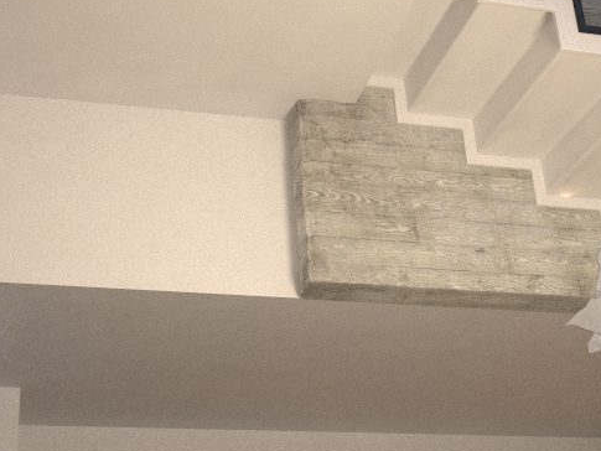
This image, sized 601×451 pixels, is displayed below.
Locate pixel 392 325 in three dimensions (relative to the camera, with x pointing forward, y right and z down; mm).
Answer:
(4683, 391, 428)

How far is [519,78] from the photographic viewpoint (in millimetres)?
4321

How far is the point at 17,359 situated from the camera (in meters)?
4.80

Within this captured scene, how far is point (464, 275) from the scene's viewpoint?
439 centimetres

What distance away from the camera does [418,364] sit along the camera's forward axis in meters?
5.17

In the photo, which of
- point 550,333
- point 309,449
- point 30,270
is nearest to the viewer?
point 30,270

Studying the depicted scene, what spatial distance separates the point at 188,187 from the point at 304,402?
5.41 feet

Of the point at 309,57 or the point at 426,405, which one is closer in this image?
the point at 309,57

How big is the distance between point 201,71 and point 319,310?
1070 millimetres

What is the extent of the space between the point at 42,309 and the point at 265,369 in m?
1.23

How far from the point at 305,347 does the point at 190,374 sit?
616mm

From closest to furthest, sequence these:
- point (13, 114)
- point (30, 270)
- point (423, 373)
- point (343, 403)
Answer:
point (30, 270)
point (13, 114)
point (423, 373)
point (343, 403)

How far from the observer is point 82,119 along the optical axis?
4448 millimetres

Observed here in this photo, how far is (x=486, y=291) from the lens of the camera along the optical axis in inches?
173

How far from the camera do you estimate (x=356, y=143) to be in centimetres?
453

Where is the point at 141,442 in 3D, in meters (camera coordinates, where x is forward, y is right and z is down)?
(5.83, -0.85, 1.17)

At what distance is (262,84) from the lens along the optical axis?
4.46 meters

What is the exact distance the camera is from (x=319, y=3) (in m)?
4.01

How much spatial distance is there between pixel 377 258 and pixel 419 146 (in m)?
0.58

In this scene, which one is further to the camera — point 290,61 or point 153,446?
point 153,446

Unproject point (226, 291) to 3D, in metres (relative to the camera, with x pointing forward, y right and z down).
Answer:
(4.28, -0.29, 0.26)

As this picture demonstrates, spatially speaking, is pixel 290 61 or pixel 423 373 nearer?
pixel 290 61

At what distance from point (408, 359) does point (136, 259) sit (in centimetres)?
151
